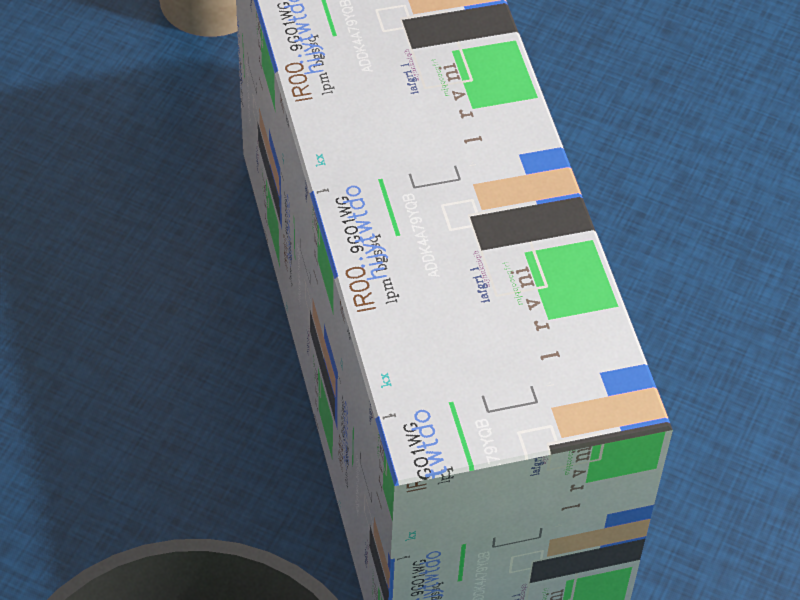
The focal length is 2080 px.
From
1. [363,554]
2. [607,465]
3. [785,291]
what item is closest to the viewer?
[607,465]

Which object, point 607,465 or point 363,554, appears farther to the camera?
point 363,554

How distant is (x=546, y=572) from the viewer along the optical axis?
505 millimetres

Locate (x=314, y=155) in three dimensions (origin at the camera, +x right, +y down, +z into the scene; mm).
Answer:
(-21, -35, 508)

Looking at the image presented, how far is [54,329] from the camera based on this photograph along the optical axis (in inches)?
23.28

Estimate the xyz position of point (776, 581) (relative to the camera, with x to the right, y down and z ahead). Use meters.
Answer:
(0.100, 0.075, 0.550)

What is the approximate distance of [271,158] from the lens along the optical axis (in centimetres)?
56.4

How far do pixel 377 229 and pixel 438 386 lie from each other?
47 mm

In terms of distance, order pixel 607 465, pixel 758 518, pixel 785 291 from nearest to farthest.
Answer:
pixel 607 465
pixel 758 518
pixel 785 291

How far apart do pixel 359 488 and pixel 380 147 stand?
0.08 m

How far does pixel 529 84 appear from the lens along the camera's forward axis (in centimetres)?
52.4

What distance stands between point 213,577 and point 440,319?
0.260 ft

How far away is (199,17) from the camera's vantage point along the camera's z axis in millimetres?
653

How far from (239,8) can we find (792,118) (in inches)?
7.24

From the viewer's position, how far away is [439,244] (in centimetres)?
49.3

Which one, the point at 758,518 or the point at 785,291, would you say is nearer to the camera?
the point at 758,518

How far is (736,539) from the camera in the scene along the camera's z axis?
557 millimetres

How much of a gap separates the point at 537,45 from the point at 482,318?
20.2 cm

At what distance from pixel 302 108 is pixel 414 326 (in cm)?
7.2

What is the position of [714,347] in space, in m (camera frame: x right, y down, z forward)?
(0.090, 0.014, 0.594)

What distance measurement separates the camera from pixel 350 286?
48.5 cm

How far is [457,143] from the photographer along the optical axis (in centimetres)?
51.2
